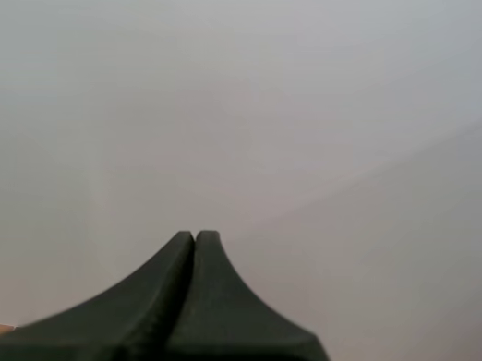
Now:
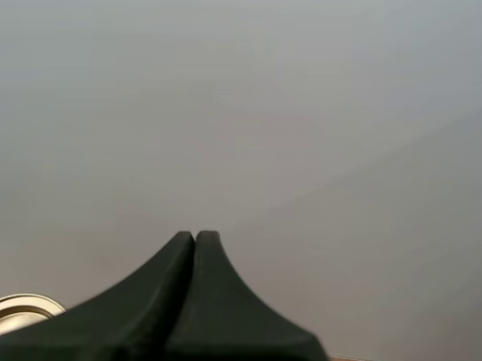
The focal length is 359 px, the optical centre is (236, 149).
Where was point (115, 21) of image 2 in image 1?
[95, 21]
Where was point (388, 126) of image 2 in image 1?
[393, 134]
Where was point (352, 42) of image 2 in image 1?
[354, 42]
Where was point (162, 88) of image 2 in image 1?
[148, 93]
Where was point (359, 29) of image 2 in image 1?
[362, 28]
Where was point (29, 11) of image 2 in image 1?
[0, 10]
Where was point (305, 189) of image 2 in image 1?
[303, 201]
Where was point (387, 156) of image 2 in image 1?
[392, 166]
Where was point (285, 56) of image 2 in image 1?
[281, 59]
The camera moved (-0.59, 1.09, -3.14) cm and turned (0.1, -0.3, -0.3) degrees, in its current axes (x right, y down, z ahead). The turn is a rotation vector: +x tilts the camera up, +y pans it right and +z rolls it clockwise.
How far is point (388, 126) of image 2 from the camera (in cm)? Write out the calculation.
Match in image 1: (393, 134)
Lens distortion: small
Without the rotation = (393, 134) rotated by (-0.1, 0.3, 0.3) degrees = (395, 135)
Shift in y = 135 - 126 = 9 px, too small to triangulate
Depth by eye: about 38.0 cm
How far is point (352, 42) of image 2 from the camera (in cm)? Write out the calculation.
Match in image 1: (354, 42)
Lens distortion: small
Without the rotation = (354, 42) rotated by (-0.1, 0.3, 0.3) degrees = (357, 43)
Shift in x = 357 - 352 = 5 px, too small to triangulate
Depth by eye: about 34.3 cm
